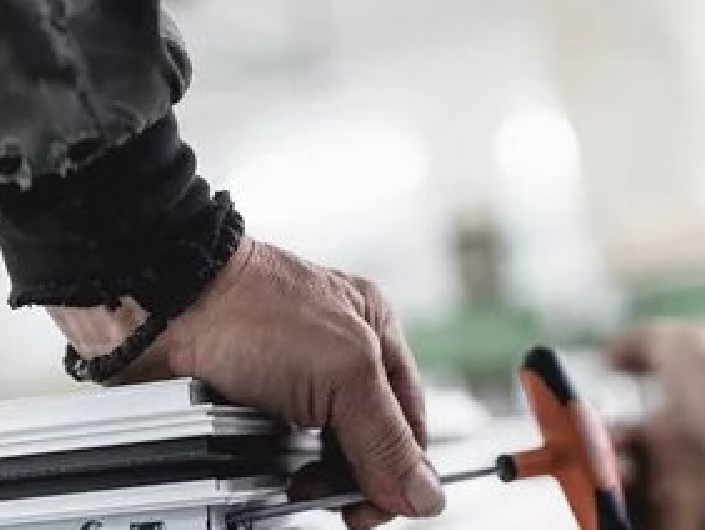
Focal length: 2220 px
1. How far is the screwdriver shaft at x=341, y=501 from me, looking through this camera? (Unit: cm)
Maybe 86.6 cm.
